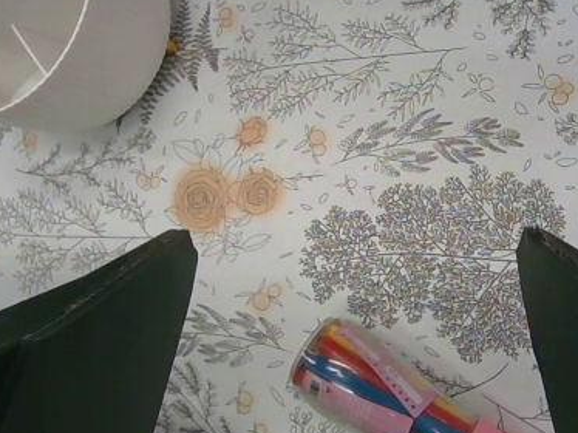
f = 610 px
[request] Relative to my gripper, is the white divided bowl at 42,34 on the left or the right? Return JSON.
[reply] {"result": "left"}
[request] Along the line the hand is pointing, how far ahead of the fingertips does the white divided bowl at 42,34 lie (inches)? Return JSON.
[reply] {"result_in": 7.7}
